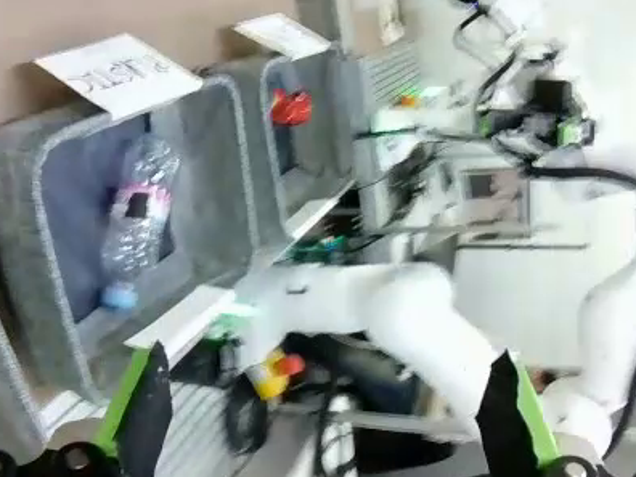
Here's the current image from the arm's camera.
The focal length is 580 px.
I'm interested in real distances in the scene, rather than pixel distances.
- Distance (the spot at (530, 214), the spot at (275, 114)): 221.8 centimetres
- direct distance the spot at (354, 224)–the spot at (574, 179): 146.2 centimetres
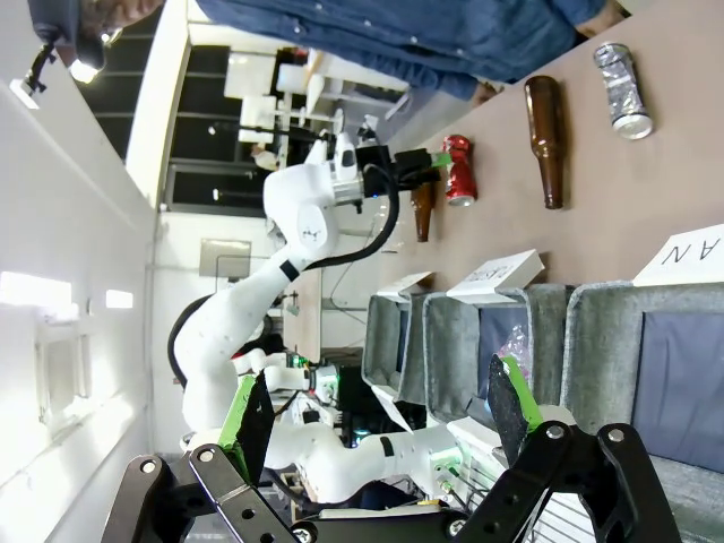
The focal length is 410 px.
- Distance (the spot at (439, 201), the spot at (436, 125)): 201.3 centimetres
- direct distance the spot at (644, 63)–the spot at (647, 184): 15.4 centimetres
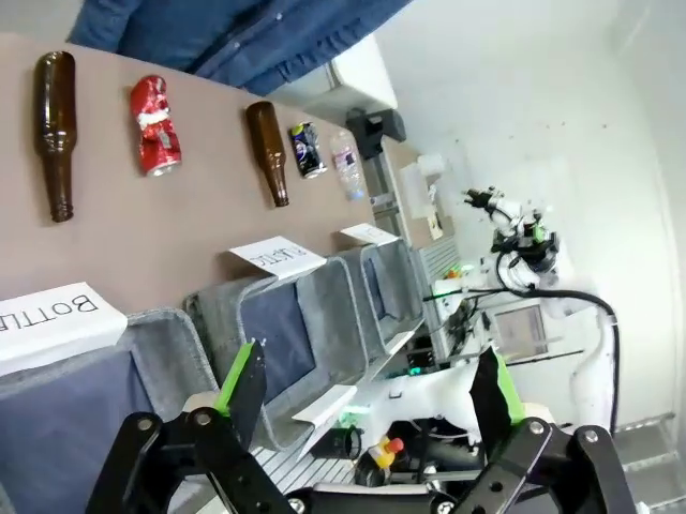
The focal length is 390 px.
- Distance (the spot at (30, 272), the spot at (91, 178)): 14.0 centimetres
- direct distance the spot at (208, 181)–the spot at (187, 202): 6.3 centimetres
